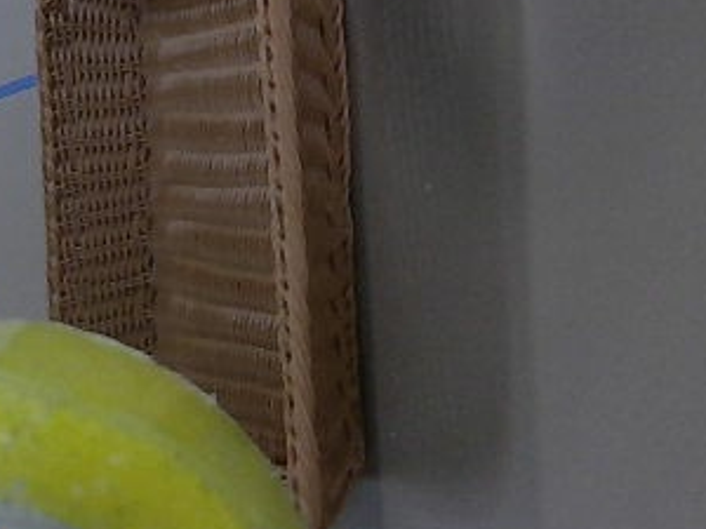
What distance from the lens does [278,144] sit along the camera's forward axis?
483mm

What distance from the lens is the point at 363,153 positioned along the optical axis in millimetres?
544

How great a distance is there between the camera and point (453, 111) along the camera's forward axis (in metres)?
0.497

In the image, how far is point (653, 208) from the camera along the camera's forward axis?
43.1 centimetres

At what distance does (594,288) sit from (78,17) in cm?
35.1

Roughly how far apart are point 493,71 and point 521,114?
0.077 feet

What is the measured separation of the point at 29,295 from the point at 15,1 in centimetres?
23.6

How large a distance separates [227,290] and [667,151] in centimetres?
27.5

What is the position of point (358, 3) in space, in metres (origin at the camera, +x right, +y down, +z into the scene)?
(0.004, -0.129, 0.532)

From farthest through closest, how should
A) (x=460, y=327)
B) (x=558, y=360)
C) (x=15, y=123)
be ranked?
(x=15, y=123)
(x=460, y=327)
(x=558, y=360)

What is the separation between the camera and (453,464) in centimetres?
52.7

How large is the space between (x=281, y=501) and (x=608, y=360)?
325mm

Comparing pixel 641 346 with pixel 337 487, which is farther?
pixel 337 487

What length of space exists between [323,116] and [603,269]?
15.2 cm

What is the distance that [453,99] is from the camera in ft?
1.627

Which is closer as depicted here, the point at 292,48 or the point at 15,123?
the point at 292,48

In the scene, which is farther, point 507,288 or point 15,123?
point 15,123

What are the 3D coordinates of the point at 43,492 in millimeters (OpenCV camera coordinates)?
(-35, 26, 121)

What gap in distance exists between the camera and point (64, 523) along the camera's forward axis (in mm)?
122

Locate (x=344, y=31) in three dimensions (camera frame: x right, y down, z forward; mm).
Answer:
(-4, -117, 541)

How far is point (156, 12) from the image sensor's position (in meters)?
0.637

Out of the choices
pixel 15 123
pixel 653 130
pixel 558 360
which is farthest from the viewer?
pixel 15 123

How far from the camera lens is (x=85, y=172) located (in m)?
0.647
